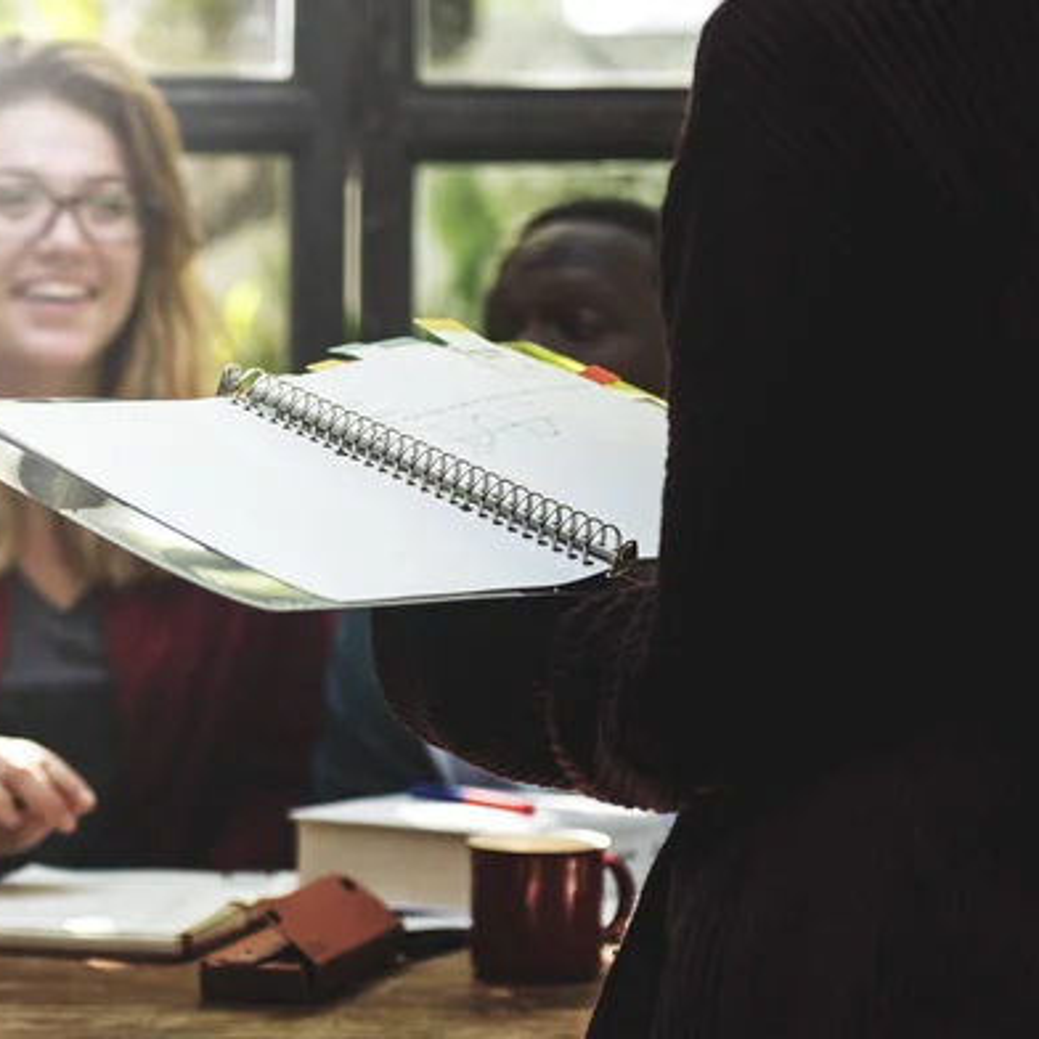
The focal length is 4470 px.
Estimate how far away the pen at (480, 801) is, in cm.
266.3
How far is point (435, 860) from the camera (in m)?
2.606
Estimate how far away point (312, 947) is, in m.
2.377
